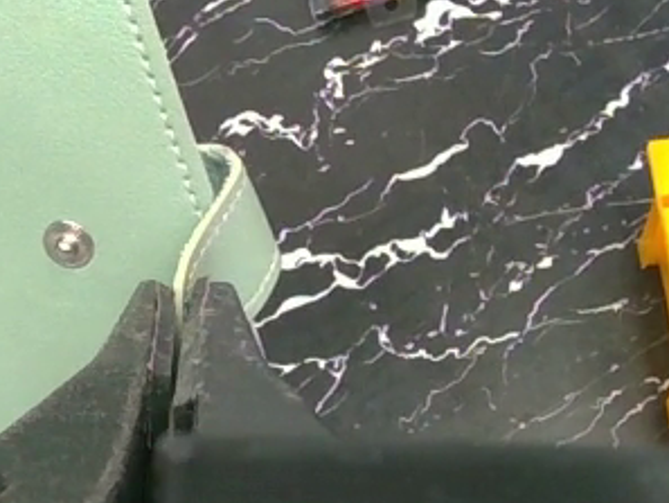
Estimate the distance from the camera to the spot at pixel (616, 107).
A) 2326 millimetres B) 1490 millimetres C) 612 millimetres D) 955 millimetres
C
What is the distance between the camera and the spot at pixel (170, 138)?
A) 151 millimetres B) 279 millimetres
A
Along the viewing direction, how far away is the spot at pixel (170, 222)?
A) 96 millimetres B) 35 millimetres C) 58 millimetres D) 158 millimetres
D
